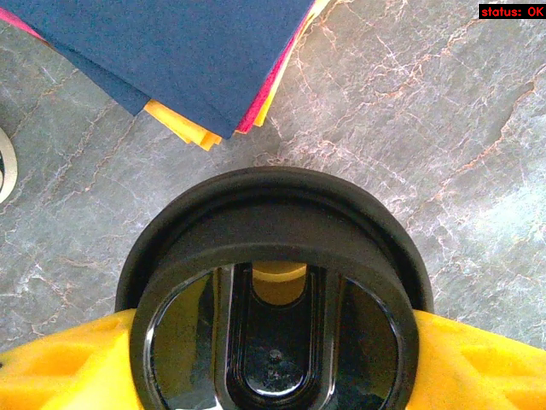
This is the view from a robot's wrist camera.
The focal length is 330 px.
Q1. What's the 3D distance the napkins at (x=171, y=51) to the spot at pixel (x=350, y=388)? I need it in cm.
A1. Around 11.6 cm.

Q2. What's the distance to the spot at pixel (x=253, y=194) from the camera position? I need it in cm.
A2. 8.8 cm.

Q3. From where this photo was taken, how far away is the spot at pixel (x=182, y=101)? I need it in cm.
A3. Depth: 11.3 cm.

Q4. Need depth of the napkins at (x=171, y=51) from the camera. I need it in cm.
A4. I'd estimate 11.2 cm.

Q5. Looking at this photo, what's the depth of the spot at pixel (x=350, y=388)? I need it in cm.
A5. Roughly 8.7 cm.

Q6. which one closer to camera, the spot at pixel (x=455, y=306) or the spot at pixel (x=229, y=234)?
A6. I'd say the spot at pixel (x=229, y=234).

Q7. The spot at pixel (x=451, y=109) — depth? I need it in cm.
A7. Depth: 18.4 cm.

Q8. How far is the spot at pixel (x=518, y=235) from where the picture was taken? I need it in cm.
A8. Depth: 20.1 cm.

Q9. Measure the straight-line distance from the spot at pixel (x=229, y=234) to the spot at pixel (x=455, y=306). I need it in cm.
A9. Best guess: 19.4 cm.

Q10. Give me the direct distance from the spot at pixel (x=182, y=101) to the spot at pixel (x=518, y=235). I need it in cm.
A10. Approximately 20.6 cm.

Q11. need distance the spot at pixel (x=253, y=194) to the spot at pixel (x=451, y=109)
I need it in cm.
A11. Roughly 15.0 cm.

